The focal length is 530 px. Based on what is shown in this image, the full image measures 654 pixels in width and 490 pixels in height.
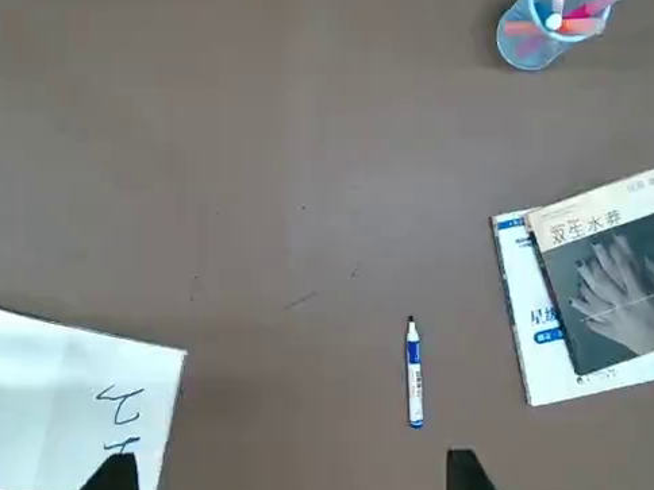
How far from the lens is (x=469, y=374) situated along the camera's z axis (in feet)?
2.100

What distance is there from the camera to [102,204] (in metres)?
0.635

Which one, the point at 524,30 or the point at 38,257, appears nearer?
the point at 524,30

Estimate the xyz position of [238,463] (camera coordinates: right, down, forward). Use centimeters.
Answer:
(-10.9, 27.0, 63.0)

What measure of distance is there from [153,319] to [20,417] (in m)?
0.199

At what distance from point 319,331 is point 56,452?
35.2 cm

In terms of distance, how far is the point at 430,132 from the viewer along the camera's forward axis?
0.647m

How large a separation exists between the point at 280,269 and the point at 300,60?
0.838 ft

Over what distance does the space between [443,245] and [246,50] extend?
0.337 metres

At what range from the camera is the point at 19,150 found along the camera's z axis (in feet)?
2.080

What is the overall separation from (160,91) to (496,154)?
1.368 ft

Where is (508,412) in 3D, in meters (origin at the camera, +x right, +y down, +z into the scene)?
(0.226, 0.209, 0.640)

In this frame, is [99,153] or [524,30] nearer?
[524,30]

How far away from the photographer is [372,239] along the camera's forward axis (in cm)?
64.1

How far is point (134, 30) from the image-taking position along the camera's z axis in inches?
25.25

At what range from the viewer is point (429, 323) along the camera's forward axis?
0.640 m

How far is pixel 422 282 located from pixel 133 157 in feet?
1.257

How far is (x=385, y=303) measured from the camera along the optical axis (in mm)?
640

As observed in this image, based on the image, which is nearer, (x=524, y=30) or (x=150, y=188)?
(x=524, y=30)

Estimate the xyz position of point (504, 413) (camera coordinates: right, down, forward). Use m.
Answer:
(0.221, 0.210, 0.639)

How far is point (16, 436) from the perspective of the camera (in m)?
0.616
